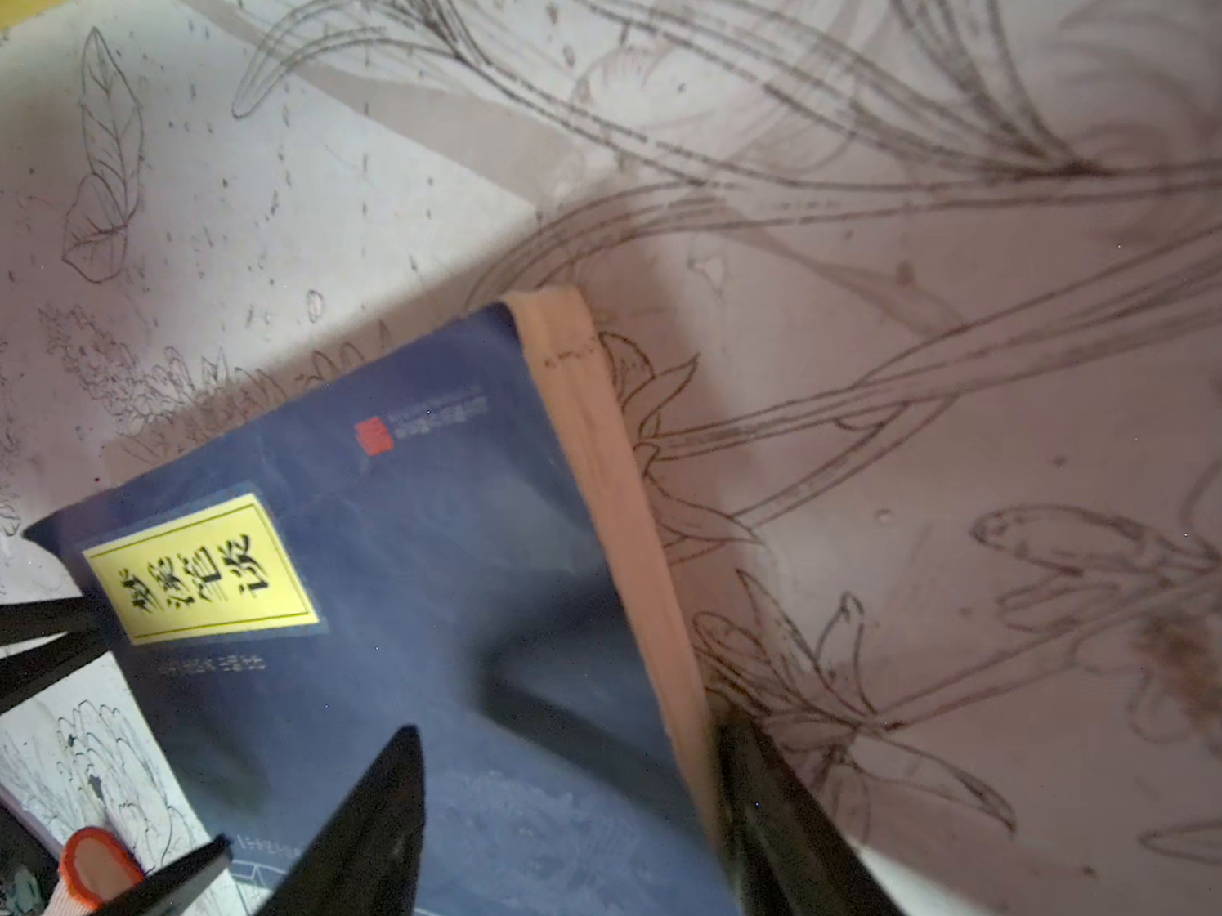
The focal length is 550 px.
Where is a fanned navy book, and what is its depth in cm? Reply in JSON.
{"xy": [396, 560], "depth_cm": 10.3}
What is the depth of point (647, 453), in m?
0.09
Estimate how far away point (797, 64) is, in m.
0.07
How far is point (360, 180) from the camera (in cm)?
10.8
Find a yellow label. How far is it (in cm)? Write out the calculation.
Position in the image: (199, 576)
Edges: (177, 518), (217, 634)
Apparent span = √((217 - 177)² + (634 - 518)²) = 123 px
Physical span ≈ 3.0 cm
Depth = focal length · physical span / apparent span = 550 · 3.0 / 123 = 13.4 cm
